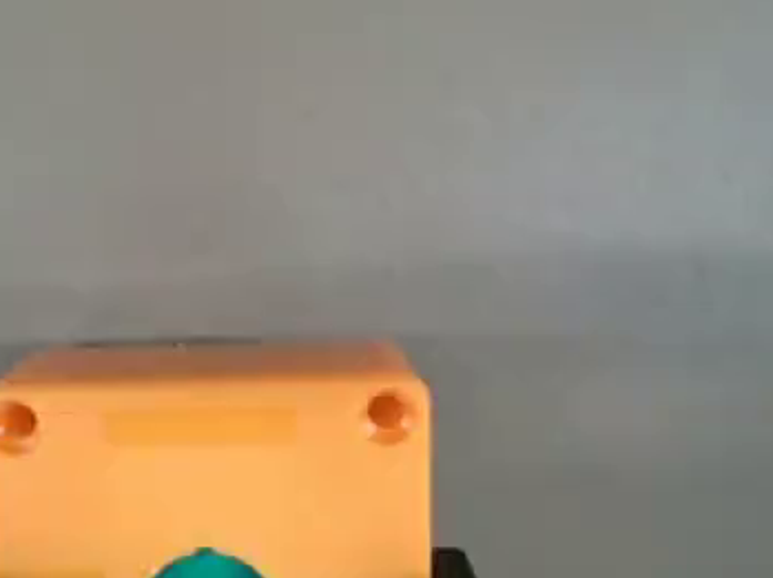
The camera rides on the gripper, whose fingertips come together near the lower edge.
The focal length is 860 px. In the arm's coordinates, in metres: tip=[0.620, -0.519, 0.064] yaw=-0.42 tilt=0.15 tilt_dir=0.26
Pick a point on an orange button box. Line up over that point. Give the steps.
Orange button box: at (204, 548)
Where the gripper would land: (219, 572)
Gap right in the image ≈ -0.003 m
Gap up in the image ≈ 0.012 m
Image right, in the arm's axes = (cos(yaw), sin(yaw)) = (cos(-0.42), sin(-0.42)) = (0.913, -0.408)
Image up, in the arm's axes = (-sin(yaw), cos(yaw)) = (0.408, 0.913)
Move = gap right × image right + gap up × image up = -0.003 × (0.913, -0.408) + 0.012 × (0.408, 0.913) = (0.002, 0.012) m
Goal = tip + move = (0.620, -0.519) + (0.002, 0.012) = (0.622, -0.507) m
Length of the move = √(0.002² + 0.012²) = 0.012 m
Lined up to begin with (within 0.02 m)? 0.012 < 0.02, so yes
